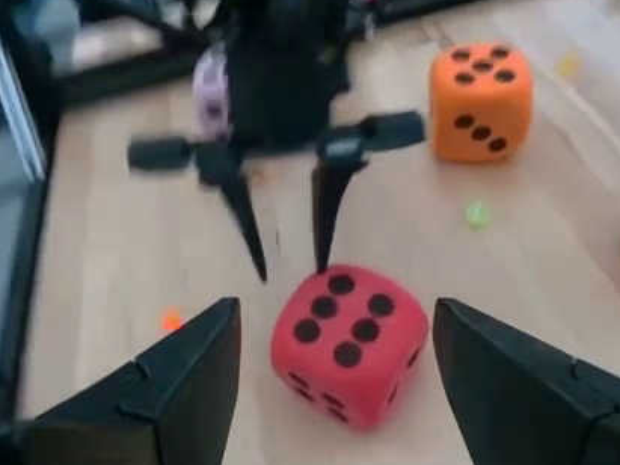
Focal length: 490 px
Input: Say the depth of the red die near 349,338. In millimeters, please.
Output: around 297 mm
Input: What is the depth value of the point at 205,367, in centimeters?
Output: around 7.6 cm
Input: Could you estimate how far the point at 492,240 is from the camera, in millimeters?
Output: around 412 mm
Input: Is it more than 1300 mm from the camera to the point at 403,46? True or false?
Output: false
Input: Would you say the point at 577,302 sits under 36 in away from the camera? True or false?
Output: true
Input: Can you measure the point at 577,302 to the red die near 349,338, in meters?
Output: around 0.190 m
